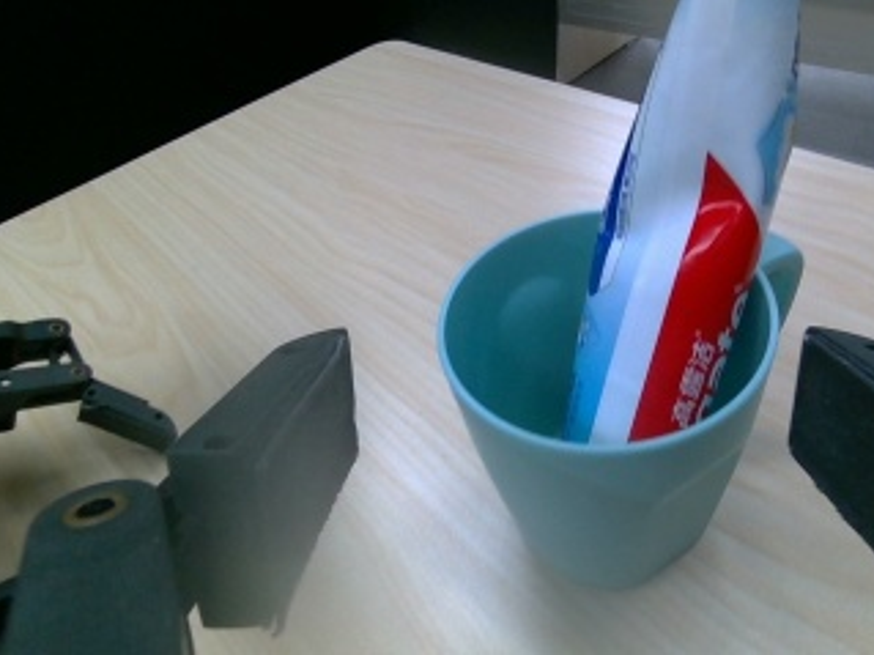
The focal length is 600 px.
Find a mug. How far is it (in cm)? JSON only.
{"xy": [612, 450], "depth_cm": 12.4}
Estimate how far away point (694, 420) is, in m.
0.161
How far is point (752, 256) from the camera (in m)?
0.144
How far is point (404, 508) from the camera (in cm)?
23.4
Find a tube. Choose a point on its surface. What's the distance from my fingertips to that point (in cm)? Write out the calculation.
Where the fingertips would meet: at (566, 360), depth ≈ 11.2 cm
Tube: at (686, 228), depth ≈ 14.6 cm
Forward = object depth − fingertip depth = 14.6 − 11.2 = 3.4 cm
Right of the fingertips ≈ 3.2 cm
Down from the fingertips ≈ -3.0 cm
Distance = √(forward² + right² + down²) = √(3.4² + 3.2² + (-3.0)²) = 5.5 cm
